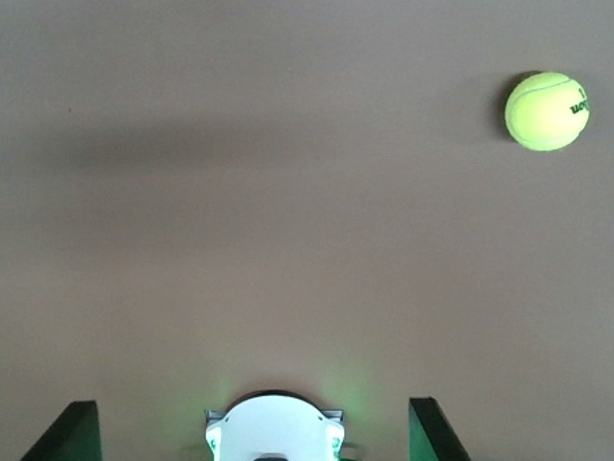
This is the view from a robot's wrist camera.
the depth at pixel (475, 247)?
58.5 centimeters or so.
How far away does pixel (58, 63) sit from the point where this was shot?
The camera is 46.7 centimeters from pixel (58, 63).
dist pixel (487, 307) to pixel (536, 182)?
16.6 centimeters or so.
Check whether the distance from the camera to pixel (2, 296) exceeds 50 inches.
no
